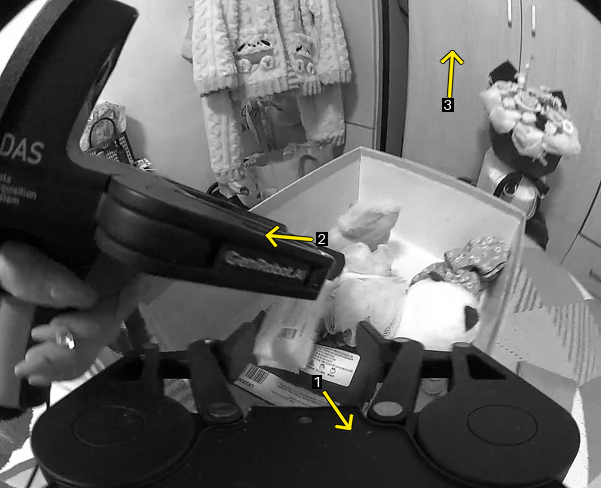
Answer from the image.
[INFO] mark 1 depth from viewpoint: 5.2 centimeters
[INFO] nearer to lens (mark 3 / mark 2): mark 2
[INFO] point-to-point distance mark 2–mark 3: 88.3 centimeters
